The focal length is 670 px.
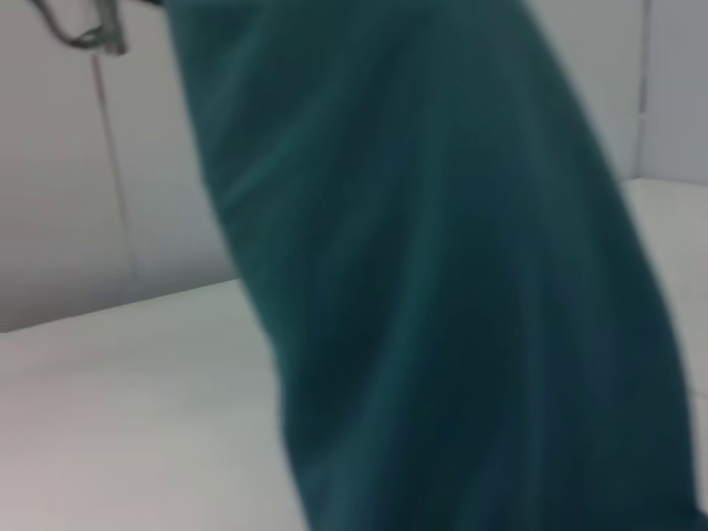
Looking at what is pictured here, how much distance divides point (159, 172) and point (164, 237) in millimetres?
68

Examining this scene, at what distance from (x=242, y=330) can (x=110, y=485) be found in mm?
219

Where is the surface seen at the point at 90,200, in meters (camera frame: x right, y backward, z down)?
(-0.264, -0.661, -0.066)

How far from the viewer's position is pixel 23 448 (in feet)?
1.34

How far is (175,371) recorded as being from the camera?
1.645 ft

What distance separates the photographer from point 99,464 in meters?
0.39

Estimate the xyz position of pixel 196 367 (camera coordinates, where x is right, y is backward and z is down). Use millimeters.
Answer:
(-123, -506, 75)

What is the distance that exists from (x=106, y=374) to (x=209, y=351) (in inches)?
3.04

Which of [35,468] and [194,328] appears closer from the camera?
[35,468]

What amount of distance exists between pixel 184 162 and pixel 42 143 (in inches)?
5.18

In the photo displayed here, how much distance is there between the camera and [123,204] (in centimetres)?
67.7

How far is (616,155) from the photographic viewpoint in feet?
3.39

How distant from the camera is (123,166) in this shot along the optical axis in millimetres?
669

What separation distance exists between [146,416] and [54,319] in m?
0.28

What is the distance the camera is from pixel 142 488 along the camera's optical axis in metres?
0.36

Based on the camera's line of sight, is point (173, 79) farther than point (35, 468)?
Yes

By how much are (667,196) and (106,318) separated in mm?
823

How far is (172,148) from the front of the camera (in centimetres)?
68.7

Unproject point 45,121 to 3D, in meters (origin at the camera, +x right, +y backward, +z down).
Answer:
(-0.290, -0.625, -0.136)

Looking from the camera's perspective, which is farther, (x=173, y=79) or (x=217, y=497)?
(x=173, y=79)

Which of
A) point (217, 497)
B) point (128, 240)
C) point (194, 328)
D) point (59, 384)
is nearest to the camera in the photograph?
point (217, 497)

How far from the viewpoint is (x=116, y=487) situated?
0.37 m

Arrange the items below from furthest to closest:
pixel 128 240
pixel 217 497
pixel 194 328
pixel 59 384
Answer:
pixel 128 240
pixel 194 328
pixel 59 384
pixel 217 497
